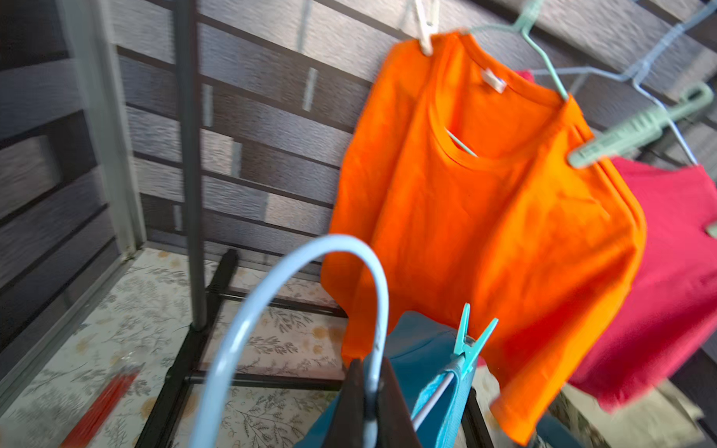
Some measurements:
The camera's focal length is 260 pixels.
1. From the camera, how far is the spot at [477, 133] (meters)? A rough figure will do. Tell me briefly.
0.30 metres.
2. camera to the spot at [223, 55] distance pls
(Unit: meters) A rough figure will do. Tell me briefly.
Depth: 0.44 metres.
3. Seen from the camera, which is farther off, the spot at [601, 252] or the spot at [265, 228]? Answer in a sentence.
The spot at [265, 228] is more distant.
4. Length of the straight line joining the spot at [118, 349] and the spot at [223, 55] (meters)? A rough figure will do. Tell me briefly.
Estimated: 0.50 metres.
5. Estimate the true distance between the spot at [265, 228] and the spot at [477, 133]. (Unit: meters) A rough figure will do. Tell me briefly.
Roughly 0.52 metres.
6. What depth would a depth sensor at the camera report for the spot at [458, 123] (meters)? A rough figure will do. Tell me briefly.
Maybe 0.32 metres.
